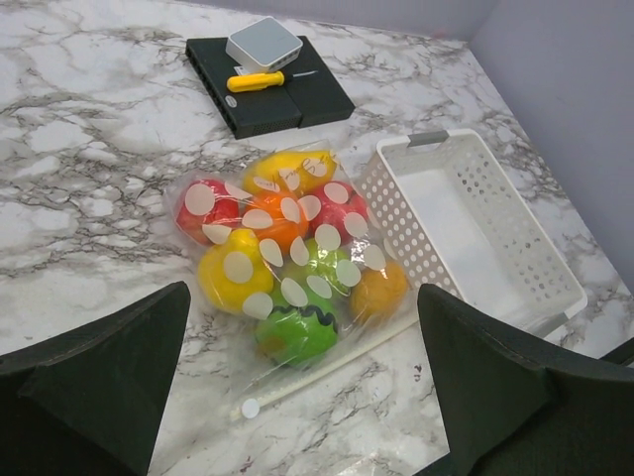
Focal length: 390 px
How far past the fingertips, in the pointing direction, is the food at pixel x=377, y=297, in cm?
14
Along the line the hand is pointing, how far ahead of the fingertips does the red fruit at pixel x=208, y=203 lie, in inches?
7
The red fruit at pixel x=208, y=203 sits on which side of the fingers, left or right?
left
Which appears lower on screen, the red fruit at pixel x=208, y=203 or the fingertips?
The fingertips.
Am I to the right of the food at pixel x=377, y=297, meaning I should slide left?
No.
